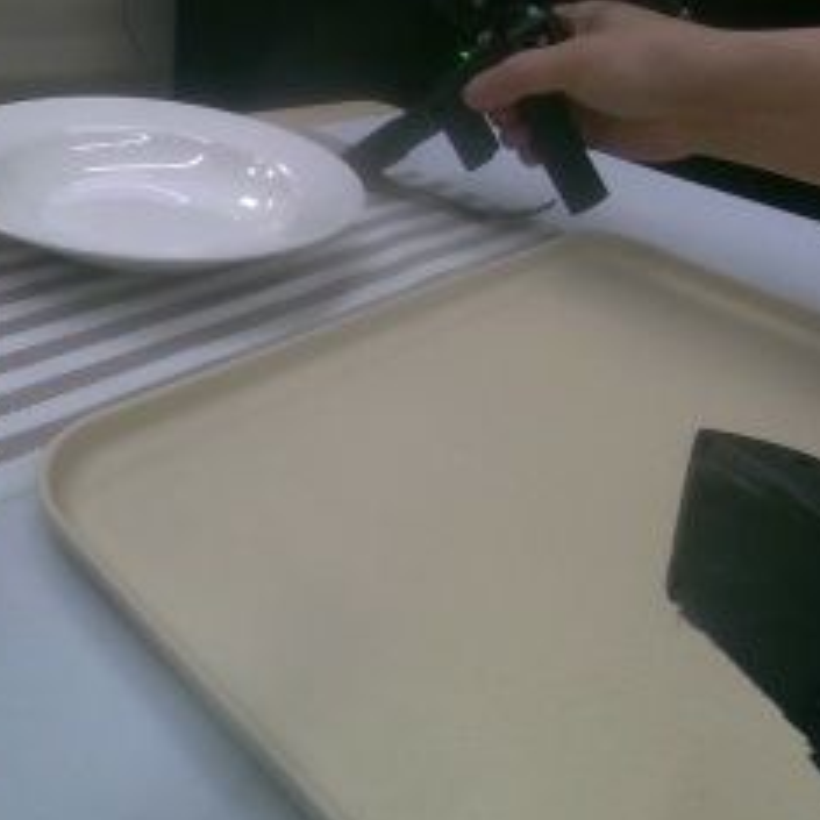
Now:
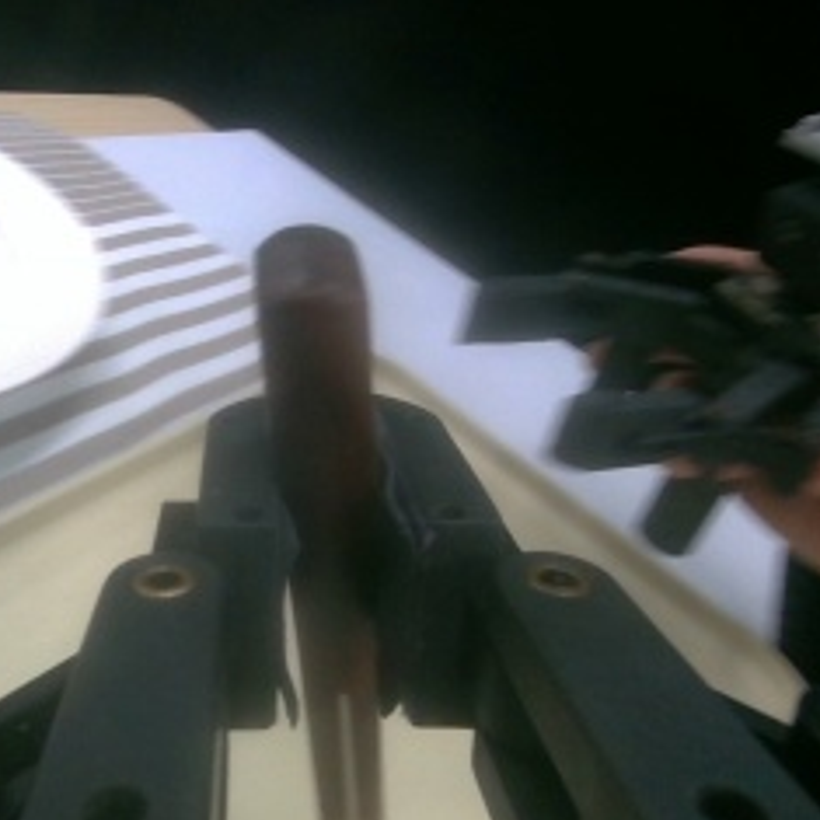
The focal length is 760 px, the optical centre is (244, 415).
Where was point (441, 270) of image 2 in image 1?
[674, 181]
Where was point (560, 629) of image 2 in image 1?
on the gripper
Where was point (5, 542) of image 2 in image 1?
[319, 355]
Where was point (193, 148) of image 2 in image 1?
hidden
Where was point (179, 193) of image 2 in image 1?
hidden
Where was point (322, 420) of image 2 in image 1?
moved
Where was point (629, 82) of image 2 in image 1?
out of view
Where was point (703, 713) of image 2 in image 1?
on the gripper
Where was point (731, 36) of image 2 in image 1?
out of view
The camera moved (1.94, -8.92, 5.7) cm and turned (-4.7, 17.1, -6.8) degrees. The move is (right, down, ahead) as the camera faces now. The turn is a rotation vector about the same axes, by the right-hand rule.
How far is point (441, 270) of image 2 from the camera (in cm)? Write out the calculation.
In image 1: (674, 181)
Lens distortion: small
Corrected for the turn = (674, 181) rotated by (4.7, -17.1, 6.8) degrees = (443, 178)
Shift in y = 178 - 270 = -92 px
Pixels from centre = 178 - 415 = -237 px
Depth = (focal length * move down - pixels from centre * move ahead) / shift = (760 * (-8.92) - (-237) * 5.7) / (-92) = (-6779.2 - (-1350.9)) / (-92) = -5428.3 / (-92) = 59.0 cm
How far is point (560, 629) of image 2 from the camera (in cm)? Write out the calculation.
In image 1: it moves with the camera, so can't triangulate
Estimated depth: about 5.9 cm
